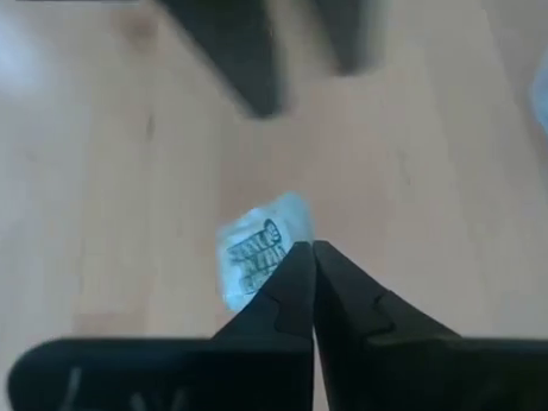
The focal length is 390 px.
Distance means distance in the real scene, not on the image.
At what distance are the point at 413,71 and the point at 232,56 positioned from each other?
7.58 inches

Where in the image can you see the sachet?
(278, 247)

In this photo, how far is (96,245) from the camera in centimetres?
24.4

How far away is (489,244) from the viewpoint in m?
0.211

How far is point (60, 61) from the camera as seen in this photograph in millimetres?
305

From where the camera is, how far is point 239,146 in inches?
10.01

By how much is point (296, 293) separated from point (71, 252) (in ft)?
0.719

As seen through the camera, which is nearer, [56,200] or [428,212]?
[428,212]

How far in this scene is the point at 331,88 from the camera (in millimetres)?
259

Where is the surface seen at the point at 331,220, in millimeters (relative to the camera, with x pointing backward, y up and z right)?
(-228, -9, 34)

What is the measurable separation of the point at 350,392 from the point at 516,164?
0.209 meters

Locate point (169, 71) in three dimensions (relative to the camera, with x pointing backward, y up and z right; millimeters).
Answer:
(-285, 100, -78)

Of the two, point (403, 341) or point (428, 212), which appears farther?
point (428, 212)

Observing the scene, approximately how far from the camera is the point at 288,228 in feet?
0.432

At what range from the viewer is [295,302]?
69mm

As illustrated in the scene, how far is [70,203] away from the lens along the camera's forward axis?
0.258 meters

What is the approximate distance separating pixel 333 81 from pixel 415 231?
0.377 ft
